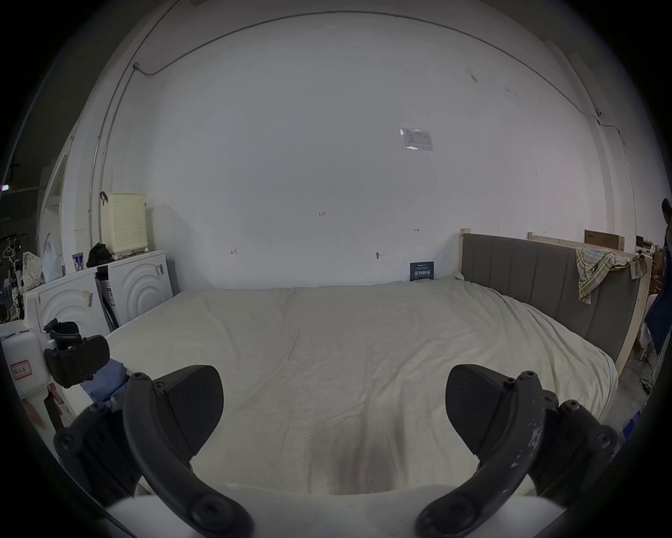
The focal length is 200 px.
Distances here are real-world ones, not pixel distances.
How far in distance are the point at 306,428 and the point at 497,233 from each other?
168.4cm

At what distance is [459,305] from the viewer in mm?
748

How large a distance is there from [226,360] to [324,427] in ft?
1.197

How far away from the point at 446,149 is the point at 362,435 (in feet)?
5.194

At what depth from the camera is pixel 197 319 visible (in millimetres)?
756

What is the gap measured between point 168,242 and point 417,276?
6.422 ft

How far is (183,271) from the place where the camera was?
130.9 centimetres

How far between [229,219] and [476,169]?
1.811 metres

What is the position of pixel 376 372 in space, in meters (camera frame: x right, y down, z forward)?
(0.103, 0.262, 0.453)

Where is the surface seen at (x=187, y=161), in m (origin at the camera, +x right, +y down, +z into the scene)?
(-1.173, -0.849, 1.128)

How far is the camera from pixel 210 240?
4.115 ft

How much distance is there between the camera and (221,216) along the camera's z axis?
1220 millimetres

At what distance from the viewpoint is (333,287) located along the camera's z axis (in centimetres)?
118.4

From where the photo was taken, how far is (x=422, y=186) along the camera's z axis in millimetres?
1160

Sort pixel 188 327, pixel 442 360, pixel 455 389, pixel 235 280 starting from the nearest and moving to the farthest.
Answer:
pixel 455 389 → pixel 442 360 → pixel 188 327 → pixel 235 280

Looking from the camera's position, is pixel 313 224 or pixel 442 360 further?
pixel 313 224

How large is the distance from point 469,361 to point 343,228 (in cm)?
99.8

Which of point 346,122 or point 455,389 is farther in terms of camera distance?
point 346,122

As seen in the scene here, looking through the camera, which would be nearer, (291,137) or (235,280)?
(291,137)

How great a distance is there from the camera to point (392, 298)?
0.949 metres

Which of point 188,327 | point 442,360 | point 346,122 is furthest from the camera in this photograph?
point 346,122

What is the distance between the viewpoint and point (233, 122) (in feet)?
3.519

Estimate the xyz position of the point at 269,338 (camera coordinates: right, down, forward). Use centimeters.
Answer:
(-22.8, 23.7, 63.1)
